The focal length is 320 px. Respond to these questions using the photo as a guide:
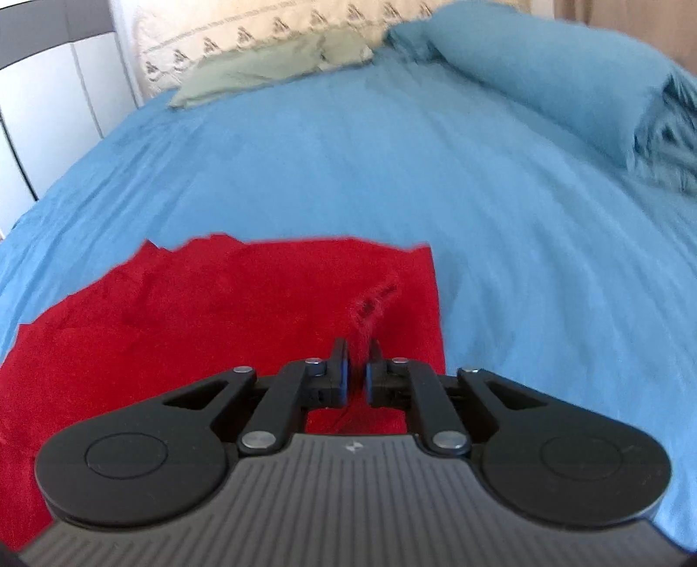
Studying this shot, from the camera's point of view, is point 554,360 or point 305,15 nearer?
point 554,360

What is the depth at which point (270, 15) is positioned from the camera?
0.937 meters

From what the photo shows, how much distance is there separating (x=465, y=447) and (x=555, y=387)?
0.158m

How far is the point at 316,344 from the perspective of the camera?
0.190 m

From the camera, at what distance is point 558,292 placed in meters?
0.218

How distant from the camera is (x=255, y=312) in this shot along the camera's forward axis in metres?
0.211

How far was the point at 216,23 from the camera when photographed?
35.81 inches

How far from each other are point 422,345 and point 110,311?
25.6 centimetres

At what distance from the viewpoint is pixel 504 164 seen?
1.189 ft

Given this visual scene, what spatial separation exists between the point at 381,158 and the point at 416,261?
0.779 feet

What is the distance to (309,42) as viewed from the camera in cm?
86.2

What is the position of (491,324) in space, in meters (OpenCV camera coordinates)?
(0.095, 0.029, 0.210)

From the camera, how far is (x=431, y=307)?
196mm

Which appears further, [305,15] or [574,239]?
[305,15]

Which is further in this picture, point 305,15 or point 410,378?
point 305,15

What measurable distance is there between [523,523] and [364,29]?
1468mm

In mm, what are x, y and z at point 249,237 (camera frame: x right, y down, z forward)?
(-108, -46, 318)

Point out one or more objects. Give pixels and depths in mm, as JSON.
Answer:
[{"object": "red garment", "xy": [218, 314], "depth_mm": 213}]
